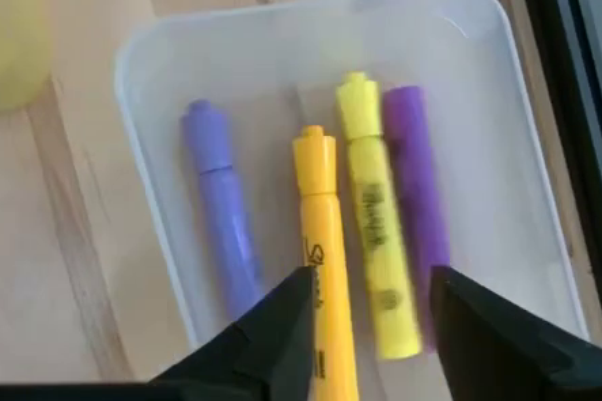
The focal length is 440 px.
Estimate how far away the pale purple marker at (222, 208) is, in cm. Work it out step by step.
Physical size ≈ 1.6 cm
Edges: (202, 213), (242, 204)
Apparent size = √((242 − 202)² + (213 − 204)²) = 41 px
Depth = focal length × physical size / apparent size = 440 × 1.6 / 41 = 17.2 cm
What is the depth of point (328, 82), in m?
0.202
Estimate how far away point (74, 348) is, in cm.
17.2
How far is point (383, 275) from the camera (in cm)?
19.2
